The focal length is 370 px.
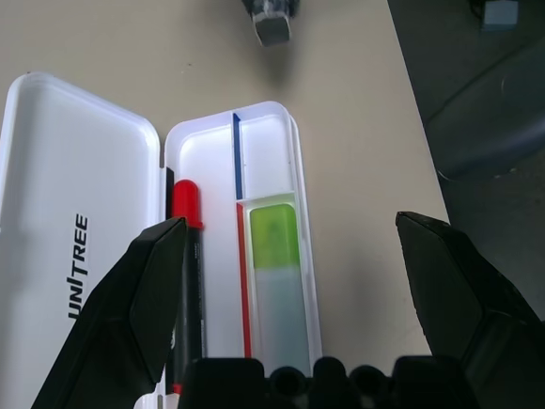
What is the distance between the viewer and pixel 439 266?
0.295 ft

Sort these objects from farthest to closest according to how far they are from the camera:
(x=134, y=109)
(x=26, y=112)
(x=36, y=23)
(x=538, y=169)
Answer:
(x=538, y=169), (x=36, y=23), (x=134, y=109), (x=26, y=112)

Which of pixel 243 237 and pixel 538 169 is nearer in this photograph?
pixel 243 237

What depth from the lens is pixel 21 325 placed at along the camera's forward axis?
15.4cm

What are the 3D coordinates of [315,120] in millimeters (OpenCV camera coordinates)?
(27, -52, 234)

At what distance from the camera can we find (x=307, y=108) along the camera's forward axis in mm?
238

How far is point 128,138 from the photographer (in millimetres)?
226

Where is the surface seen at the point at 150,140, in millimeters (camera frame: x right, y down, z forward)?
(-79, -41, 238)

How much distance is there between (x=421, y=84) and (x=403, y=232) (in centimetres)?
105.2

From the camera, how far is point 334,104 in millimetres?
234

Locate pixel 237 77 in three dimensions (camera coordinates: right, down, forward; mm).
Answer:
(-25, -89, 260)

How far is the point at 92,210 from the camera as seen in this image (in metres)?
0.20

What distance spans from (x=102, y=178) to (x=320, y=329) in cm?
14.6

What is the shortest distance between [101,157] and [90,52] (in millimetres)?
152

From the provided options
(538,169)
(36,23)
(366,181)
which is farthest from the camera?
(538,169)

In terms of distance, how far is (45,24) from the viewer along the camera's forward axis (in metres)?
0.33

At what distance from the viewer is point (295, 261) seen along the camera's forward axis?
0.20 metres

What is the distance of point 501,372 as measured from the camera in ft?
0.23

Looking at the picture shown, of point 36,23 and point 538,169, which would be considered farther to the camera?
point 538,169

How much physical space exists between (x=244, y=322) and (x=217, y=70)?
17.6 cm

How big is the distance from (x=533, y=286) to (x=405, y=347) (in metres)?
0.84

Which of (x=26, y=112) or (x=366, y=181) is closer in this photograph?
(x=26, y=112)

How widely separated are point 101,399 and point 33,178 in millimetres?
138
